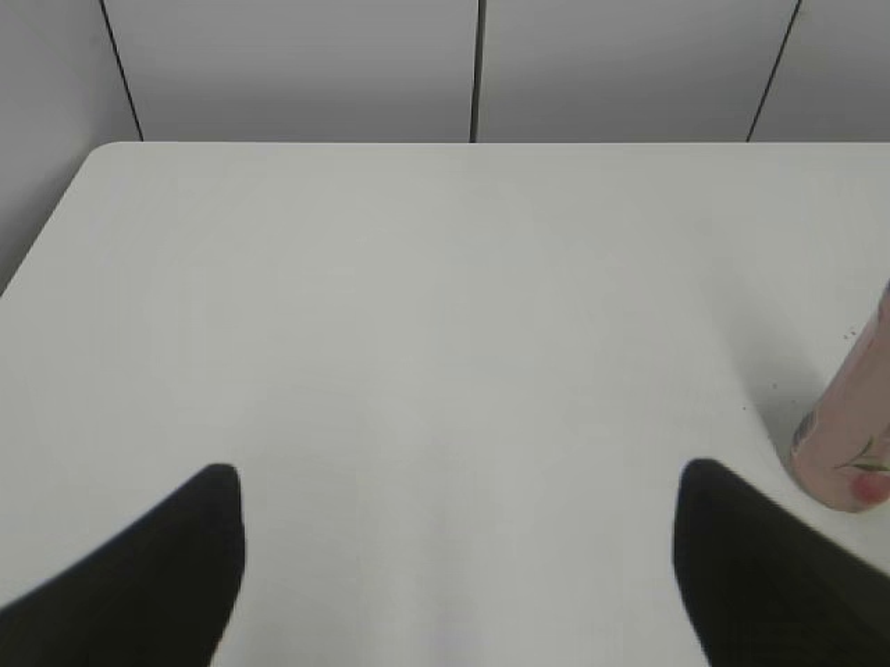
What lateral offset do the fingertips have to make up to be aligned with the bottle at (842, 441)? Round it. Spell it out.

Twenty-two centimetres right.

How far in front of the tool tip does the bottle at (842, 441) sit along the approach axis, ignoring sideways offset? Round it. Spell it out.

Twenty-five centimetres.

